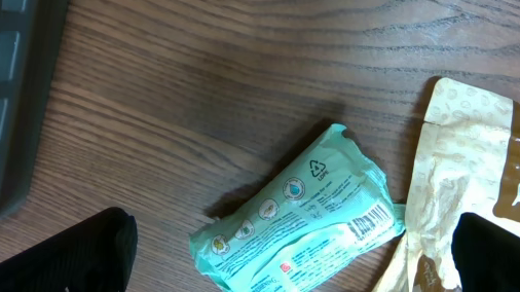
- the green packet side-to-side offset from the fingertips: Right 19 millimeters.
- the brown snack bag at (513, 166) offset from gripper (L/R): Right 117 millimeters.
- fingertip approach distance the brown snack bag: 72 millimeters.
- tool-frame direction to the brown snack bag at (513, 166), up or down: Down.
